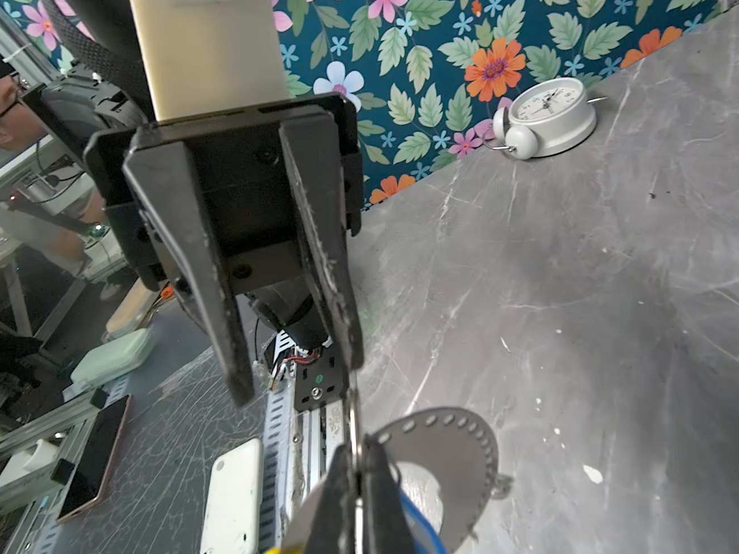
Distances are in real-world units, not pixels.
The distance from pixel (399, 173) to pixel (544, 477) is 56.1 cm.
The distance from pixel (176, 95) to pixel (575, 354) is 36.7 cm.
The distance from pixel (100, 239) to pixel (489, 256) is 122.9 cm.
In the comparison between pixel (544, 477) and pixel (186, 299), the closer to the camera is pixel (186, 299).
Seen from the camera, pixel (399, 173) lies at a depth of 75.2 cm.
In this image, the depth of pixel (176, 95) is roughly 12.2 cm.
Judging by eye, pixel (575, 354) is 35.9 cm from the camera.
